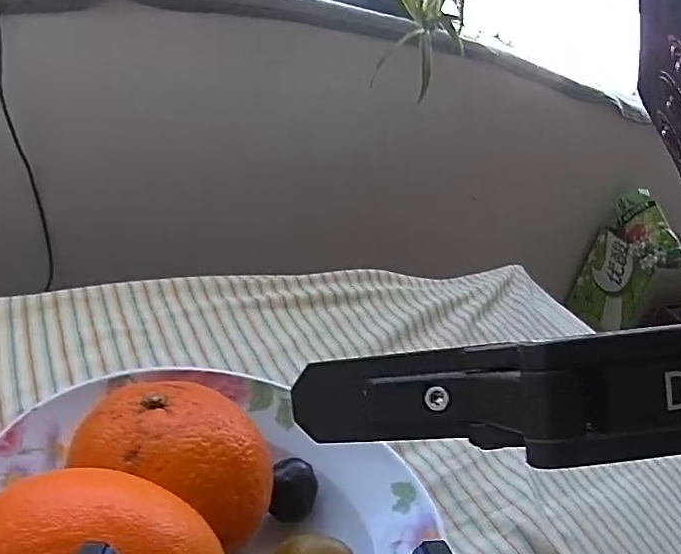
1. Who is nearer to the camera, the surface at (174, 270) or the surface at (471, 481)?
The surface at (471, 481) is closest.
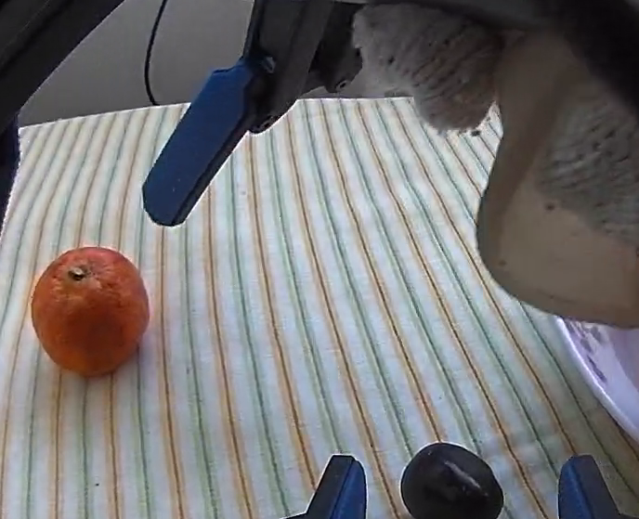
2. Who is nearer to the camera, the surface at (382, 119) or the surface at (303, 237)?
The surface at (303, 237) is closest.
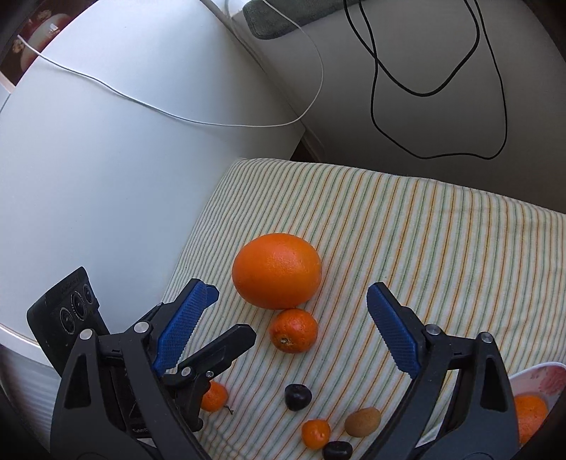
3. Who is nearer to the camera, the surface at (261, 81) or the surface at (120, 190)?
The surface at (120, 190) is closest.
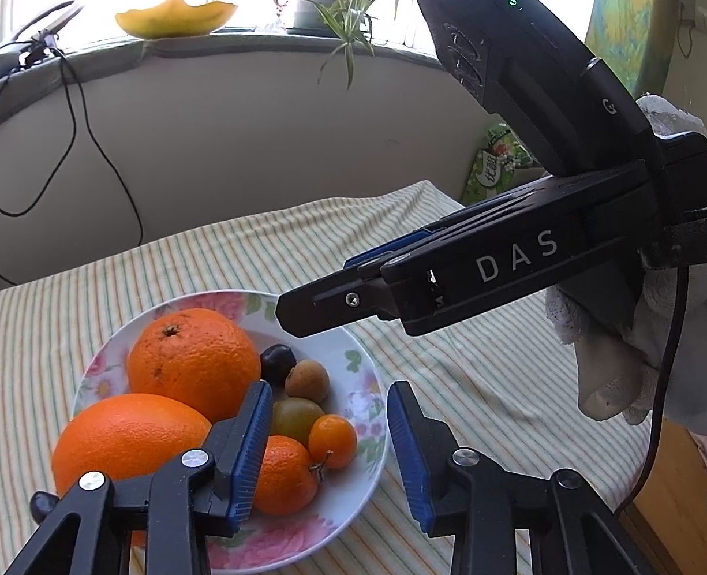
4. Who is nearer to the camera, the surface at (618, 177) or the surface at (113, 451)?
The surface at (618, 177) is closest.
